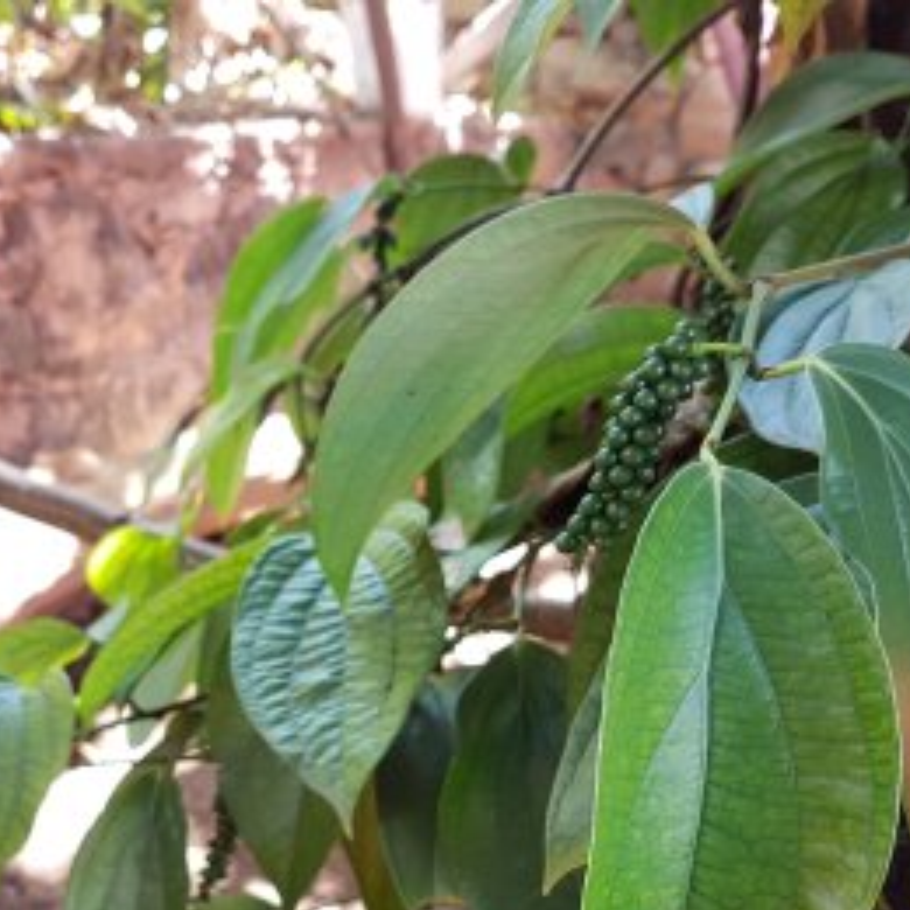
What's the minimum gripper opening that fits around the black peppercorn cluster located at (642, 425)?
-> 15 mm.
